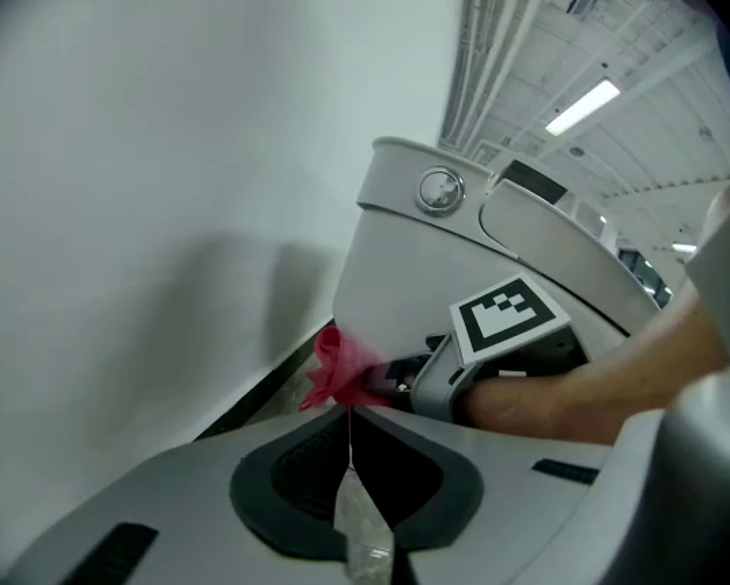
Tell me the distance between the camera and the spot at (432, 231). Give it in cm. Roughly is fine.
19 centimeters or so.
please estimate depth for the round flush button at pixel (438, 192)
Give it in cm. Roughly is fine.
That's 18 centimeters.
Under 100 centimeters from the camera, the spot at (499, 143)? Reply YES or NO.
NO
